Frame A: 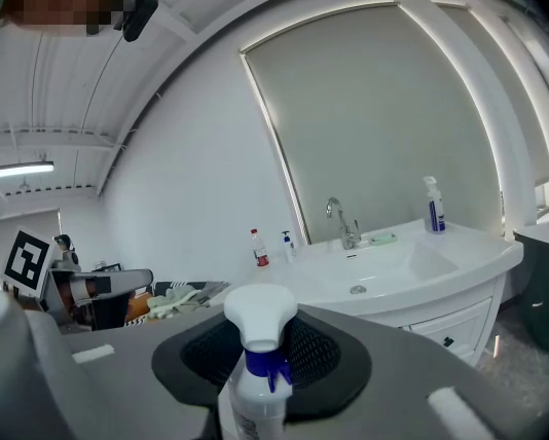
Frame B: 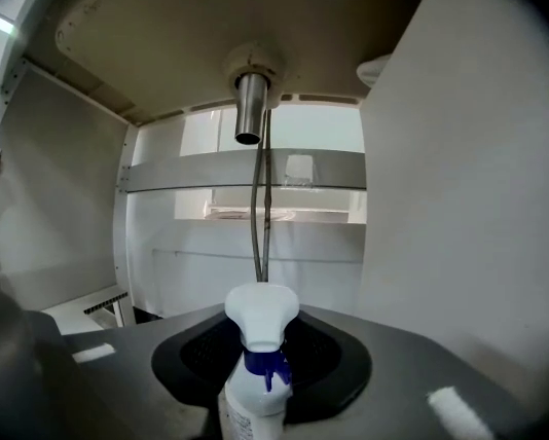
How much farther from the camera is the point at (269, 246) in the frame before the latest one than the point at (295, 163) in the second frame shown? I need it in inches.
23.9 in

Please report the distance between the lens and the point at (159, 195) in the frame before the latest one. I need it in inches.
52.1 in

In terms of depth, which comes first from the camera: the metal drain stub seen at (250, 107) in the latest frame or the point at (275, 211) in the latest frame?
the metal drain stub seen at (250, 107) in the latest frame

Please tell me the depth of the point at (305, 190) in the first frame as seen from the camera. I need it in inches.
38.6 in

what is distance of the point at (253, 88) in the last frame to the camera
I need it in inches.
5.9 in

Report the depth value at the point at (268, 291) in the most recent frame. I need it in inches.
3.4 in

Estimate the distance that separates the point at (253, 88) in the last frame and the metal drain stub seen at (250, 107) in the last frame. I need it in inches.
1.1 in

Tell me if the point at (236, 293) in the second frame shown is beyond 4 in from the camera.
no

